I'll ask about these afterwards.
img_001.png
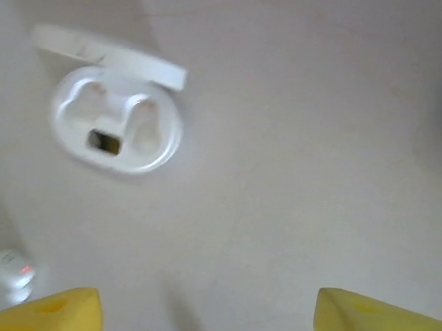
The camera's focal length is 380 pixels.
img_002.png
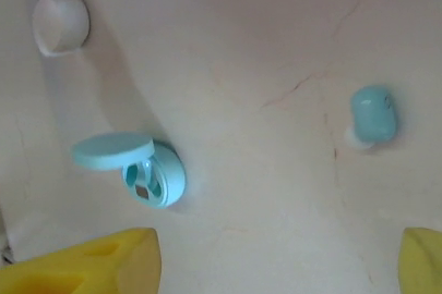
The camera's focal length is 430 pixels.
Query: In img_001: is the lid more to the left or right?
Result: left
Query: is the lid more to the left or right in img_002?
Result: left
